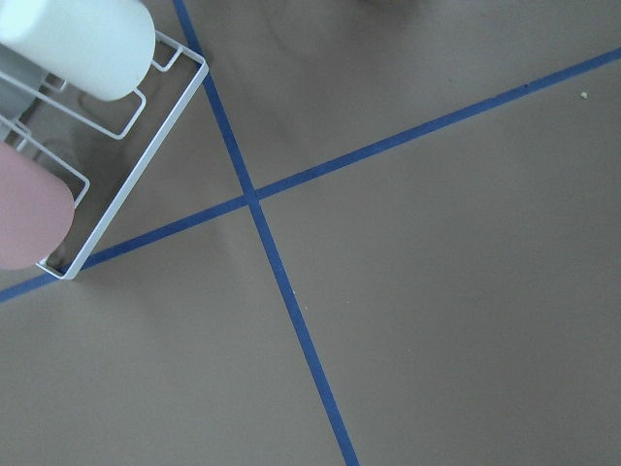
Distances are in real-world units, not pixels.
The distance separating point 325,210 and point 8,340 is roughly 29.6 centimetres.
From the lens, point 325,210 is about 39.7 centimetres away.
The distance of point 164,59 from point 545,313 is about 40.6 centimetres.
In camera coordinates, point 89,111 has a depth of 41.2 centimetres.
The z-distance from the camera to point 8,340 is 38.7 centimetres.
